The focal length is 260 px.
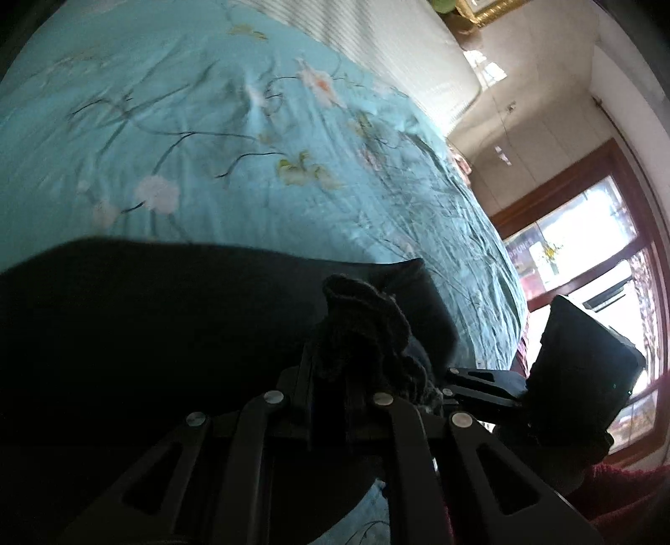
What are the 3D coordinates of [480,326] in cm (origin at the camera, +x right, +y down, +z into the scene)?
(22.9, 6.9, 34.1)

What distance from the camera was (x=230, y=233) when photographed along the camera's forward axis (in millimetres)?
157

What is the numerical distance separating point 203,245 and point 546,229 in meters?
2.826

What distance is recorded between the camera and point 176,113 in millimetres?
149

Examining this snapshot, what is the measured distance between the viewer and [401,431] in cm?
6.1

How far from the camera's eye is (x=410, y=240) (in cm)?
29.9

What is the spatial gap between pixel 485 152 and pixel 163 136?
7.413 feet

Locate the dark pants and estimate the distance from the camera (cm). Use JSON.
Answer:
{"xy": [146, 335], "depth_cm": 10.5}

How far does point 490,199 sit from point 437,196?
1.835m

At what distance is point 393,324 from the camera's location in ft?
0.329

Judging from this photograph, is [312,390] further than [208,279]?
No

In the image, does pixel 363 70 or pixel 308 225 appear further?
pixel 363 70

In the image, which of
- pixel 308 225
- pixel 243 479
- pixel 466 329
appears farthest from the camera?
pixel 466 329

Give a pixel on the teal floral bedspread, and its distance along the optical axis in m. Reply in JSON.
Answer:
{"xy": [208, 147], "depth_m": 0.166}

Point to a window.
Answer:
[585, 251]

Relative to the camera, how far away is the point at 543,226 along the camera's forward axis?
72.39 inches

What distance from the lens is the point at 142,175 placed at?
12.0cm

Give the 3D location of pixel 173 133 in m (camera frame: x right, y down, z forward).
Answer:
(-0.117, -0.111, 0.144)

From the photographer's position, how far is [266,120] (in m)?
0.216

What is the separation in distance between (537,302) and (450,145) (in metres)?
1.915
